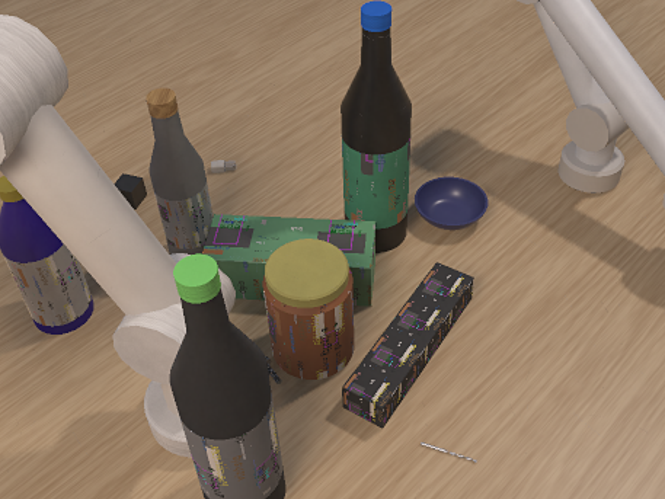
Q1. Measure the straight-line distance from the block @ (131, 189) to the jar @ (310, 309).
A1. 37.4 centimeters

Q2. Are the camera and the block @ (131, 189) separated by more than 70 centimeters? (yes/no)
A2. Yes

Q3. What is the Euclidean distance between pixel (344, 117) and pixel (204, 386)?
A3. 37.2 centimeters

